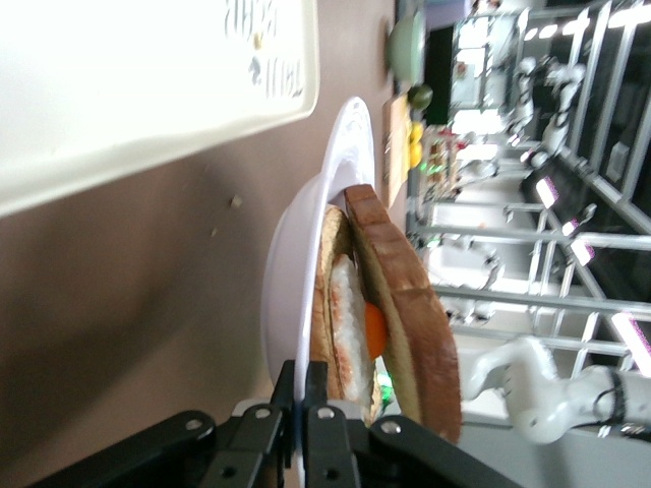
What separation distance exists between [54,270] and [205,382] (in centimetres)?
12.9

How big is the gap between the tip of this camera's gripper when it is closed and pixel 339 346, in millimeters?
33

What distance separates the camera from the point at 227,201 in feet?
0.838

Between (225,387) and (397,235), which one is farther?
(225,387)

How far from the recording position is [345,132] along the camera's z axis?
0.669ft

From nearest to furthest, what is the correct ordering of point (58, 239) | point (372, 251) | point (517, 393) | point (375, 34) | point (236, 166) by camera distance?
point (58, 239) < point (372, 251) < point (236, 166) < point (375, 34) < point (517, 393)

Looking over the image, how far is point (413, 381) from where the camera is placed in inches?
6.65

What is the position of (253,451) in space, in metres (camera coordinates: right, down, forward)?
(-0.018, 0.050, 0.096)

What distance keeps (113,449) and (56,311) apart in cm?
6.9

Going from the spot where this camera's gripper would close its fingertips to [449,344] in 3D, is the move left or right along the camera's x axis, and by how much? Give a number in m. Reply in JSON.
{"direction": "right", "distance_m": 0.060}

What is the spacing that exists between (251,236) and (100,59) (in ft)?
0.518

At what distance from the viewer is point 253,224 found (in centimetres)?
29.3

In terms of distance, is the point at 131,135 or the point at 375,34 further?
the point at 375,34

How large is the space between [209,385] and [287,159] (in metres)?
0.197

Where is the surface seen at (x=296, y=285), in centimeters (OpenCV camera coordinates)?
(-1.3, 1.5, 16.5)

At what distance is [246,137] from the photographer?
274 millimetres

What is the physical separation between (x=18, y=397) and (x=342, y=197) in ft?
0.602

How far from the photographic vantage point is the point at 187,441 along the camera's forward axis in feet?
0.344

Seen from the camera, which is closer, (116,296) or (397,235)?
(116,296)

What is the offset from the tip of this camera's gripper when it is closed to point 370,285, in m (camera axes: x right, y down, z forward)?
(0.033, -0.042, 0.051)

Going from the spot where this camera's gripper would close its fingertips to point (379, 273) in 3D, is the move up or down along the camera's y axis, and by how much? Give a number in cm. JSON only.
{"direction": "up", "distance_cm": 5.0}

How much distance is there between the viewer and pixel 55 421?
0.484 feet

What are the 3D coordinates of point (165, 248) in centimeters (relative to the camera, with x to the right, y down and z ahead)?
(-8.3, 0.0, 20.1)

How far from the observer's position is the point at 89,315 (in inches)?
6.24

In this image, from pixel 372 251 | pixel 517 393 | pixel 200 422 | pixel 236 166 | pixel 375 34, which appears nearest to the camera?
pixel 200 422

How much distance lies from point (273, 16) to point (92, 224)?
0.722 ft

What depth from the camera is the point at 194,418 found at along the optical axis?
0.114 metres
